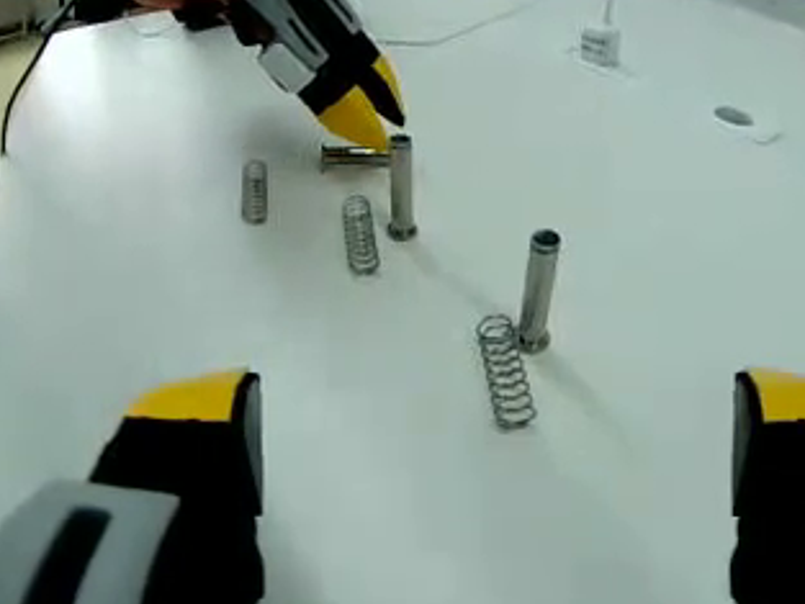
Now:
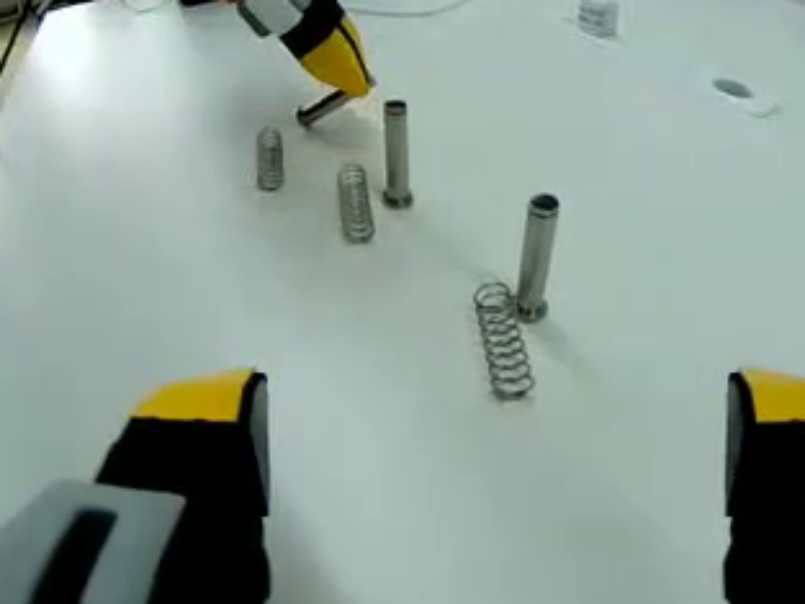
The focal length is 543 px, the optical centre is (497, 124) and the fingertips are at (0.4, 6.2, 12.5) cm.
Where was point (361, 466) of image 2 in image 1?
[364, 492]
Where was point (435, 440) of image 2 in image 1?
[438, 468]
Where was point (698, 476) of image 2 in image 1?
[699, 498]
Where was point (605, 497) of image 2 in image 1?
[606, 521]
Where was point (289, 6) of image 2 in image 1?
[301, 66]
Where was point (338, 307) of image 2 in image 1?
[342, 337]
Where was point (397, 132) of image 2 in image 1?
[402, 166]
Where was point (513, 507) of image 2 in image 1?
[514, 532]
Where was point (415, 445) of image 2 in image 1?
[418, 473]
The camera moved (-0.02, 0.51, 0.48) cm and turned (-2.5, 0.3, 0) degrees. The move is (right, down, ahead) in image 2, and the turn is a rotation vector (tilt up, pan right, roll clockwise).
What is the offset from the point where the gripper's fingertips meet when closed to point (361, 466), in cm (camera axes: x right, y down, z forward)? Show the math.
Same point in image 1: (364, 492)
Lens distortion: too large to triangulate
Depth ≈ 14.9 cm
Right of the camera ≈ -4.5 cm
Down from the camera ≈ 11.3 cm
Offset = (right, down, depth) - fingertips = (-4.5, 11.3, 14.9) - (0.4, 6.2, 12.5) = (-4.9, 5.1, 2.4) cm
Would closing now pinch that exact spot? no
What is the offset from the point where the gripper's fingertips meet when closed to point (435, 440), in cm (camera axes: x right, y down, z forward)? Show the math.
Same point in image 1: (438, 468)
Lens distortion: too large to triangulate
Depth ≈ 16.2 cm
Right of the camera ≈ -2.1 cm
Down from the camera ≈ 10.8 cm
Offset = (right, down, depth) - fingertips = (-2.1, 10.8, 16.2) - (0.4, 6.2, 12.5) = (-2.5, 4.6, 3.7) cm
Would closing now pinch that exact spot? no
